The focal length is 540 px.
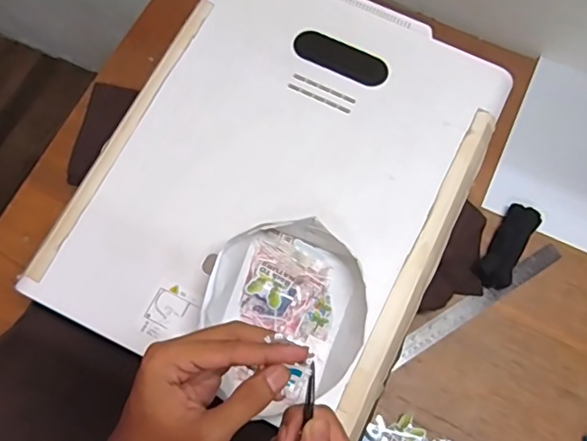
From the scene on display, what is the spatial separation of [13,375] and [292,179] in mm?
422

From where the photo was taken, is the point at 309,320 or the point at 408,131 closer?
the point at 309,320

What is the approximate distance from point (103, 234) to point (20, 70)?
1.486 meters

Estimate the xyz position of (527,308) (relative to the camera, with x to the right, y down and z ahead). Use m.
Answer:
(0.324, 0.122, 0.747)

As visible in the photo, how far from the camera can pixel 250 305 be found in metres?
0.565

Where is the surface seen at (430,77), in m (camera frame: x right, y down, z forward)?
(0.166, -0.173, 0.671)

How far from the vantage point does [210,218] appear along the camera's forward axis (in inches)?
23.95

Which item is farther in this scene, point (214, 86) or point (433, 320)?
point (433, 320)

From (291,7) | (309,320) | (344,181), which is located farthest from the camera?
(291,7)

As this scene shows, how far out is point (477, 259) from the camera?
0.768 m

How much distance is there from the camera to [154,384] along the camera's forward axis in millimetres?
325

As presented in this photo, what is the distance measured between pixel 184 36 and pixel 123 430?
51.9 cm

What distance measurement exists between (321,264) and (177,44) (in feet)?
1.110

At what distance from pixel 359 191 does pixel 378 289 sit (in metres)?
0.117

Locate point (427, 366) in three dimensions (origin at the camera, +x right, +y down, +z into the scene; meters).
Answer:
(0.182, 0.198, 0.722)

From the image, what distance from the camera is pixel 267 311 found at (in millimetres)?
563

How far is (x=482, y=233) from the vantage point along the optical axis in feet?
2.592

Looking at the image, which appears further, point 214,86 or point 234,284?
point 214,86

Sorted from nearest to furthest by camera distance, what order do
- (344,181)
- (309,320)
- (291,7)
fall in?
(309,320) → (344,181) → (291,7)

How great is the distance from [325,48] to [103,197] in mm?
328

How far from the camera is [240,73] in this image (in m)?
0.674

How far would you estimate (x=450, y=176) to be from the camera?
2.078ft

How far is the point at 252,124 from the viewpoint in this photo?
2.153 ft
